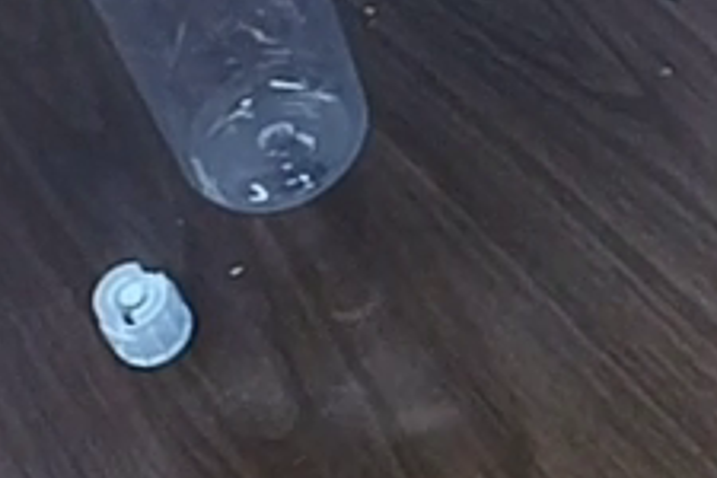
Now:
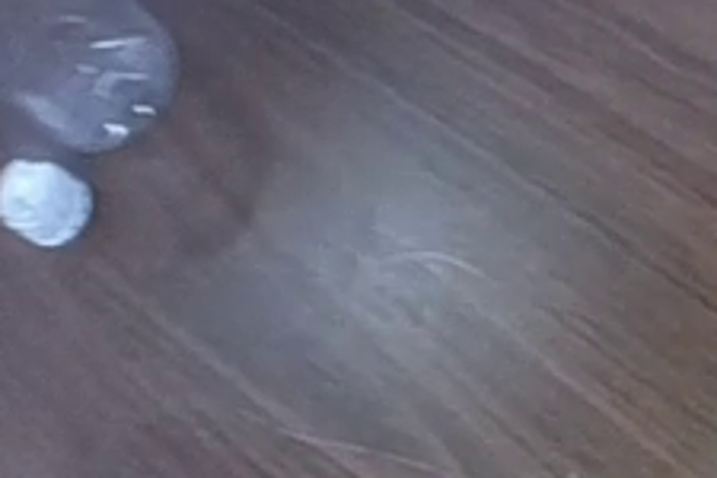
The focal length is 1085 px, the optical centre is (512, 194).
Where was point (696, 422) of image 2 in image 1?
out of view
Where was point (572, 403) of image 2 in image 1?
out of view
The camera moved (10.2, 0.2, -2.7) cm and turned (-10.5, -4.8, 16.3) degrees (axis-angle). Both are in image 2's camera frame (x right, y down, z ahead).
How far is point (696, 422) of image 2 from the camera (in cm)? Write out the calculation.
Match in image 1: out of view, so can't triangulate
Depth by eye ≈ 32.7 cm
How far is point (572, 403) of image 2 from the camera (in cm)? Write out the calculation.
Match in image 1: out of view, so can't triangulate
Depth by eye ≈ 34.2 cm
